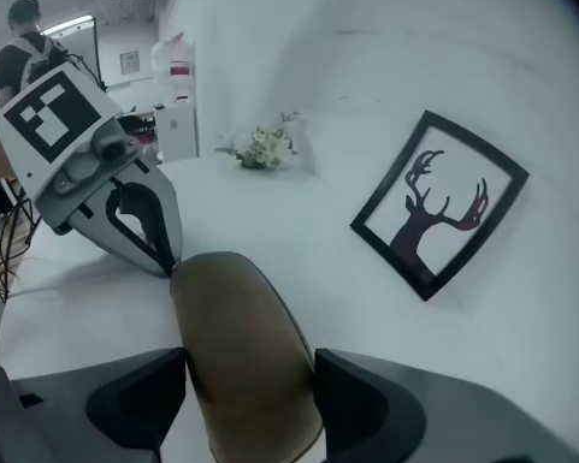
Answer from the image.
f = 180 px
The case — depth (centimeters)? Digits only. Don't guess: give "null" if it isn't shown. 6.8
what is distance of the surface at column 283, row 401 to the camera
Report lengths in centimeters. Digits only. 6.2
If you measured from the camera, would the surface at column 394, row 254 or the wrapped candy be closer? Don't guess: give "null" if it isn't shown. null
